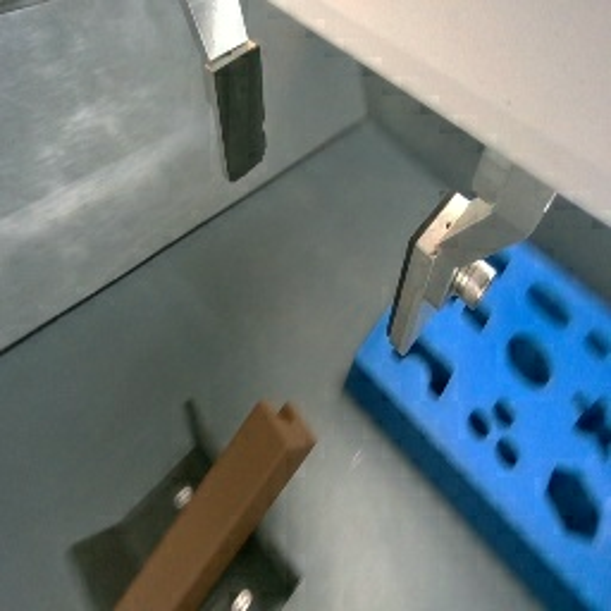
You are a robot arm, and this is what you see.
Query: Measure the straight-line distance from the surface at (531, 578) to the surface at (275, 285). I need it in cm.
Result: 30.3 centimetres
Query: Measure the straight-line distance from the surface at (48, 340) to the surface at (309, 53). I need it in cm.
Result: 41.2 centimetres
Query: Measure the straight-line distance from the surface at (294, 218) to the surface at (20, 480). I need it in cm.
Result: 33.5 centimetres
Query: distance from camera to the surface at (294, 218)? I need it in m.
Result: 0.466 metres
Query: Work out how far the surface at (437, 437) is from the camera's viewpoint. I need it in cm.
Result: 30.4 centimetres
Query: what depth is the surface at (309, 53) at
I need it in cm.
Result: 50.9 centimetres
